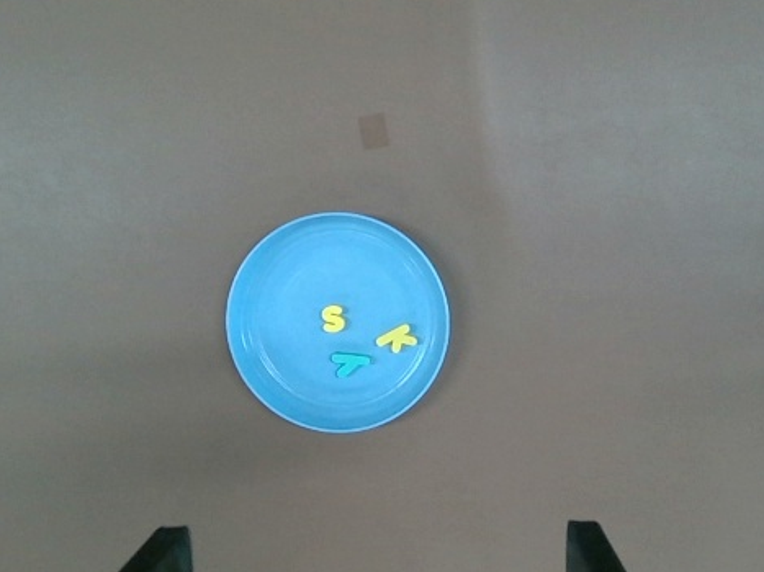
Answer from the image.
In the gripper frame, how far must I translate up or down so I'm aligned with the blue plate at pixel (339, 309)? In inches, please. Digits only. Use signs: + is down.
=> -0.5
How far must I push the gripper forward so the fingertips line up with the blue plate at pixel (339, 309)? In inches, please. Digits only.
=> 16.3
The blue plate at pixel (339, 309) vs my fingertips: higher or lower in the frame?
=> higher
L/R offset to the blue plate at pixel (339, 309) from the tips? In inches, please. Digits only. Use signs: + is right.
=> -2.6
